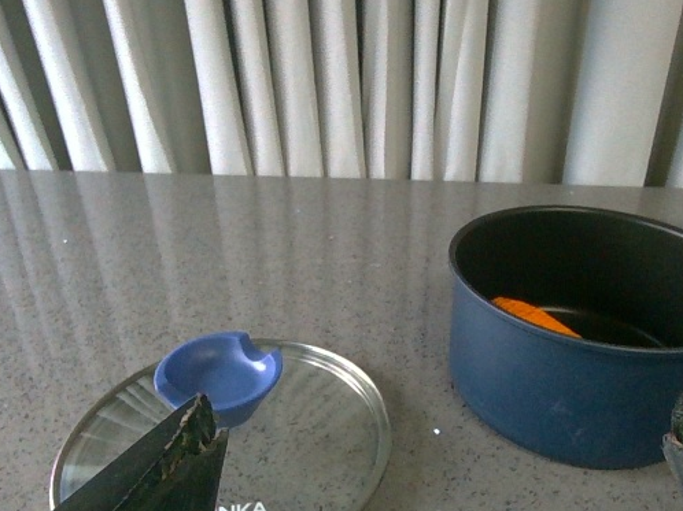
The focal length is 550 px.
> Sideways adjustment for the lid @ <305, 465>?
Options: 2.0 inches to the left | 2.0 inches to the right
2.0 inches to the left
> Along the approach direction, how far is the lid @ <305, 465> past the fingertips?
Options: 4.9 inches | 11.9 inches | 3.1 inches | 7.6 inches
4.9 inches
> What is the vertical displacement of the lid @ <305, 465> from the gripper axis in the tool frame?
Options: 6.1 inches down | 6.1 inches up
6.1 inches down
